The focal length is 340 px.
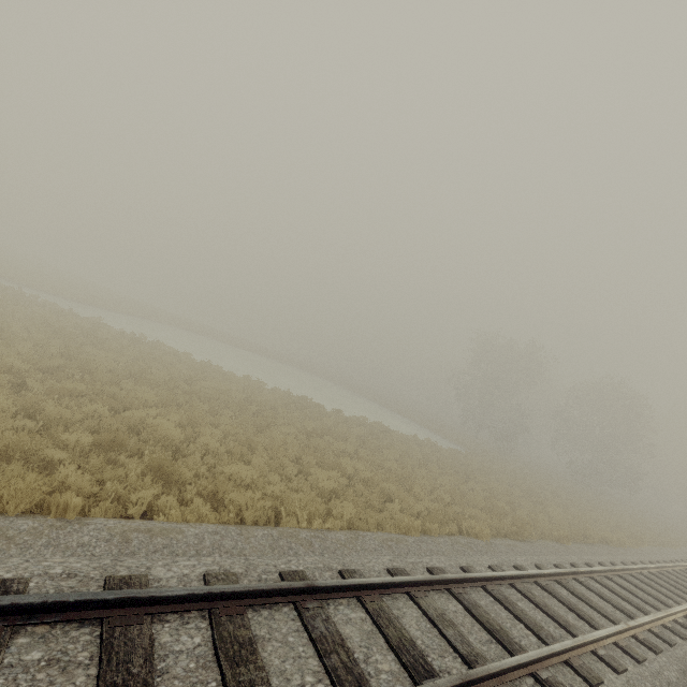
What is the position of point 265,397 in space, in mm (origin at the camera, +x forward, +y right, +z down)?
(18359, -4160, 2897)

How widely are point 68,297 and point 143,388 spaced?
82.6 ft

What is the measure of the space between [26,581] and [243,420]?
941 centimetres

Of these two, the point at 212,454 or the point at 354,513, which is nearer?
the point at 354,513

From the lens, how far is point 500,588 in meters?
7.05

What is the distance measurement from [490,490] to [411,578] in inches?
514

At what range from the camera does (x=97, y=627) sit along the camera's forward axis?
3246 mm

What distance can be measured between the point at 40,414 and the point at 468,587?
31.4 feet

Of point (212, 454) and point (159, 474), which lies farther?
point (212, 454)

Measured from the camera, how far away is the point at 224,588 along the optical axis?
3.97 meters

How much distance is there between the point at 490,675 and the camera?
4289 millimetres

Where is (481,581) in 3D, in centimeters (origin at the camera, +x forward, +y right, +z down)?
(680, 273, 471)

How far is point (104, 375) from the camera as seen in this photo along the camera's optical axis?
11.1 m

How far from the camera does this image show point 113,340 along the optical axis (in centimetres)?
1789

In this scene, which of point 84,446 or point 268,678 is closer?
point 268,678

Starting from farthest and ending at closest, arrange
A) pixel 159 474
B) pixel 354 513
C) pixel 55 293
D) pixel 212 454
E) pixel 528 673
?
1. pixel 55 293
2. pixel 212 454
3. pixel 354 513
4. pixel 159 474
5. pixel 528 673

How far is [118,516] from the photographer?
5.80 metres

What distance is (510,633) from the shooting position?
18.2 ft

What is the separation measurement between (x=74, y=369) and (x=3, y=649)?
33.8ft

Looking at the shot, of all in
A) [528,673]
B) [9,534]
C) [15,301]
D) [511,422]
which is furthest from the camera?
[511,422]

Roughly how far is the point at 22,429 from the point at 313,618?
7.17 meters

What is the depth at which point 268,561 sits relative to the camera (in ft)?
16.9
